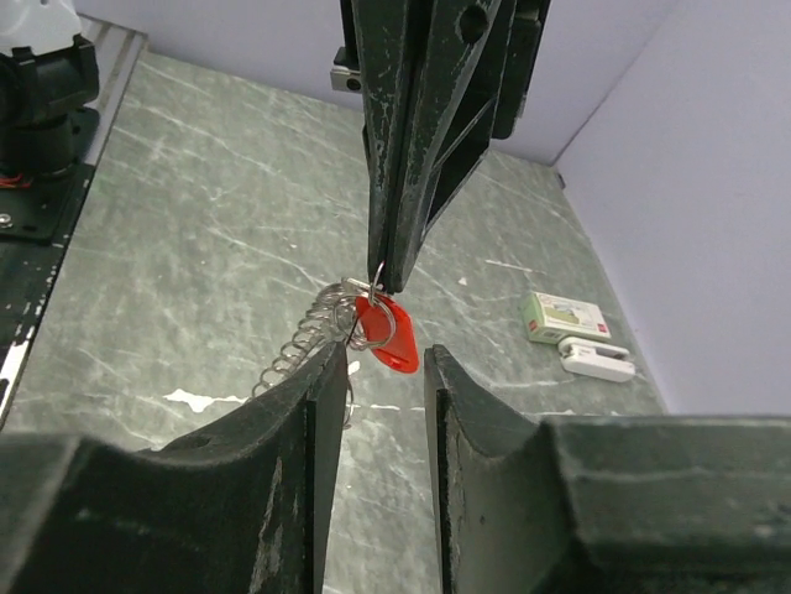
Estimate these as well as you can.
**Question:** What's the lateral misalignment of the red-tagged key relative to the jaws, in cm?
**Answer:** 0.7 centimeters to the left.

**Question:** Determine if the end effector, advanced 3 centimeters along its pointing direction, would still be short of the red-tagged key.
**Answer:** Nope.

